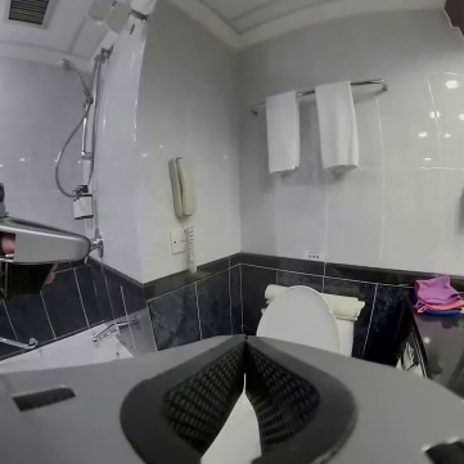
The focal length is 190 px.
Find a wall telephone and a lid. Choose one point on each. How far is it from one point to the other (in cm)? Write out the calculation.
Wall telephone: at (181, 176), depth ≈ 65.2 cm
Lid: at (301, 318), depth ≈ 70.7 cm
Gap in the image plane ≈ 68.7 cm
Depth gap = 70.7 - 65.2 = 5.5 cm
Straight-line distance = sqrt(gap in the image plane^2 + depth gap^2) = sqrt(68.7^2 + 5.5^2) = 68.9 cm
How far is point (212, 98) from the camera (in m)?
0.795
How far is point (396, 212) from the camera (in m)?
0.642
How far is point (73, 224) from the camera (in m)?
0.882
